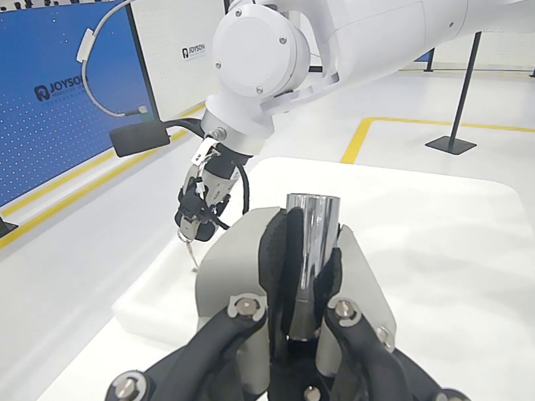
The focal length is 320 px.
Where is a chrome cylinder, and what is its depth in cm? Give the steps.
Position in the image: (318, 210)
Endpoints: (303, 340), (313, 194)
Apparent size = √((313 − 303)² + (340 − 194)²) = 146 px
Actual size ≈ 5.2 cm
Distance = focal length × actual size / apparent size = 320 × 5.2 / 146 = 11.4 cm
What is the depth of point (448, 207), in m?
0.630
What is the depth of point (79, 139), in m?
2.173
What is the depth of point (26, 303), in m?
1.330
